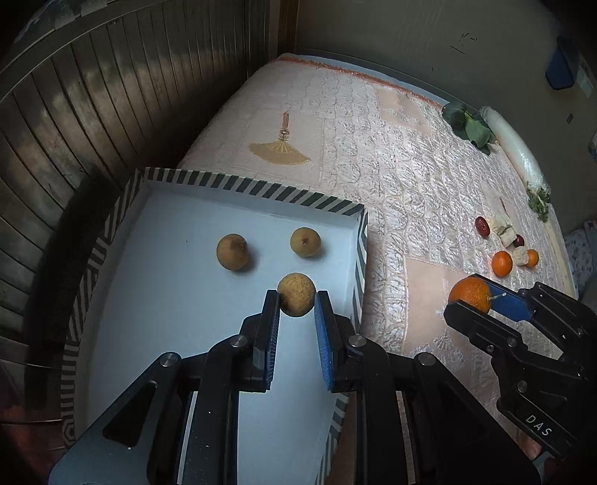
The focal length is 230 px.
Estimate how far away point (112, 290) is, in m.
0.162
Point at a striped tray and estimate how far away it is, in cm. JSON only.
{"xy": [156, 179], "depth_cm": 19.2}
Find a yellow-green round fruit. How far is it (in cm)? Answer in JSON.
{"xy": [305, 241], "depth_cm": 17.9}
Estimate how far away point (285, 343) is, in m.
0.165
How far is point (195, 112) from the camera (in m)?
0.303
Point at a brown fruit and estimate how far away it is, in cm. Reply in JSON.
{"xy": [295, 288], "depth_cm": 12.3}
